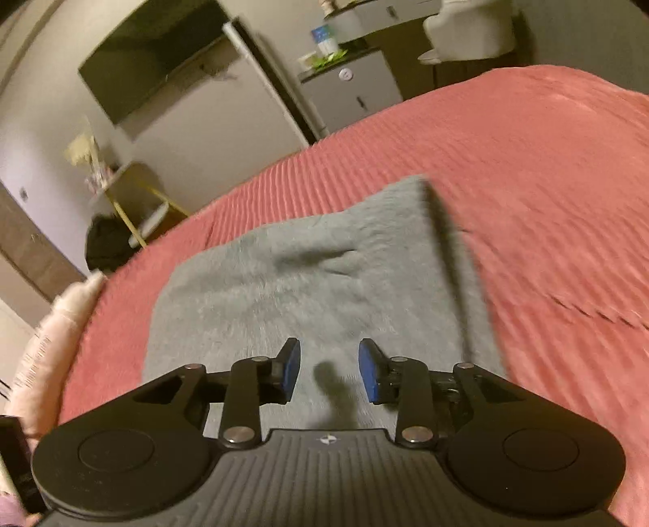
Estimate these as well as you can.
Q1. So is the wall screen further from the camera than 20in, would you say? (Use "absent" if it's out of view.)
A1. yes

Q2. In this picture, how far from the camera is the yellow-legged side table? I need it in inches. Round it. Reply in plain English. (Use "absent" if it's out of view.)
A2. Looks like 71in.

